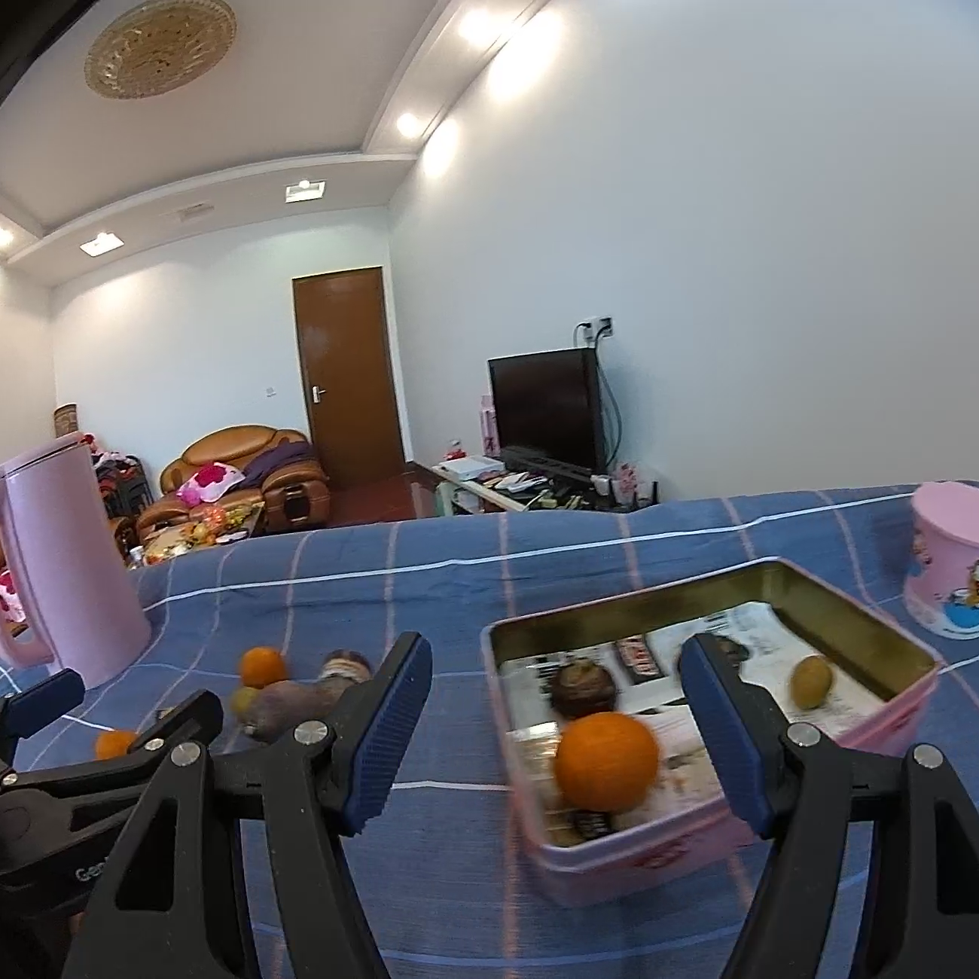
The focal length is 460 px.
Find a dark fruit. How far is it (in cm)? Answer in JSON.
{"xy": [582, 687], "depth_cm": 22.8}
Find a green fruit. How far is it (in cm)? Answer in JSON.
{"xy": [810, 681], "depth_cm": 20.4}
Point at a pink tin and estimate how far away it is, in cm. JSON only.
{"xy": [909, 641], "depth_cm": 17.6}
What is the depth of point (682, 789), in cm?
17.9
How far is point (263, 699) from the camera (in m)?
0.195
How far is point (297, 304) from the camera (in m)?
3.441
